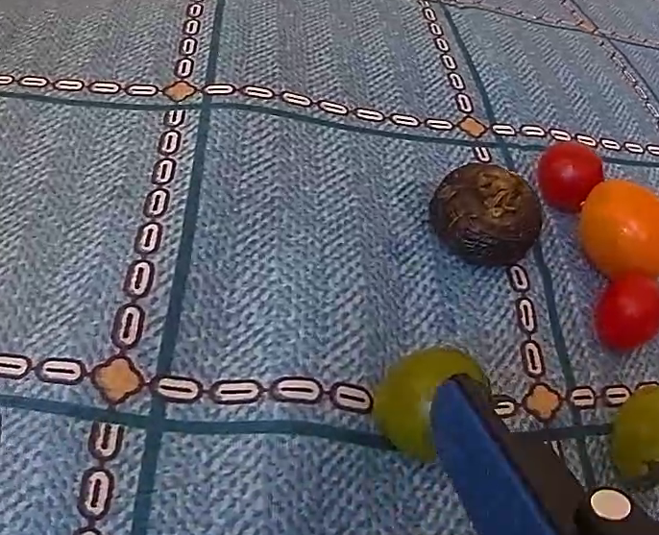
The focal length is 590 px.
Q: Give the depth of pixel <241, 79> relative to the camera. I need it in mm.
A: Roughly 235 millimeters.
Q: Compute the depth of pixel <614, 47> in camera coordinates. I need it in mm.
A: Roughly 338 millimeters from the viewpoint.
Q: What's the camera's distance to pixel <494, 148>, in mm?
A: Pixel <494, 148> sits about 245 millimeters away.
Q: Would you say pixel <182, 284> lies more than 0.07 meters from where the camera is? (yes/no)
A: Yes
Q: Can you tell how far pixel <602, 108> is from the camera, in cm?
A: About 28.4 centimeters.
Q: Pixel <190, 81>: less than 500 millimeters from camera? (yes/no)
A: Yes
